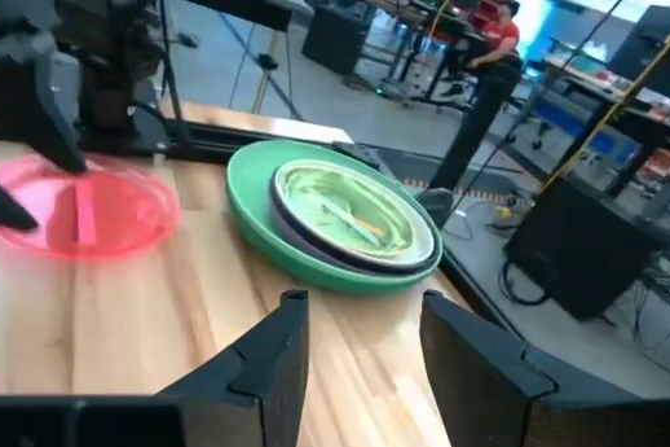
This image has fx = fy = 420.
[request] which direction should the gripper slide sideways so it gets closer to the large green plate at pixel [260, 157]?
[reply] left
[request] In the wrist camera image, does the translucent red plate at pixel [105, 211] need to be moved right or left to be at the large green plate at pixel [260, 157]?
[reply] right
